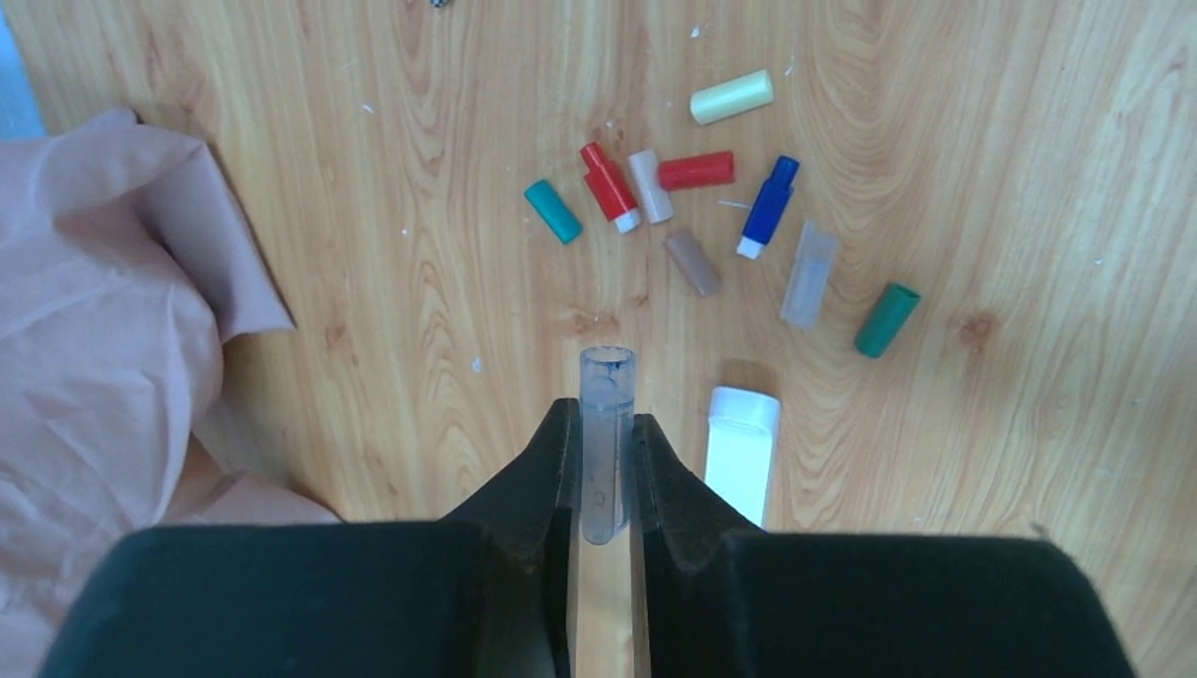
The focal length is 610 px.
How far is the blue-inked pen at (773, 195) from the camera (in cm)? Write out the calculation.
Physical size ≈ 4.1 cm
Edges: (746, 256), (791, 158)
Apparent size = √((791 - 746)² + (256 - 158)²) = 108 px
Distance = focal length · physical size / apparent size = 610 · 4.1 / 108 = 23.2 cm
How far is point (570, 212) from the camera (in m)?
0.287
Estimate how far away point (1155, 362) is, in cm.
21.9
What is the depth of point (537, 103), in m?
0.276
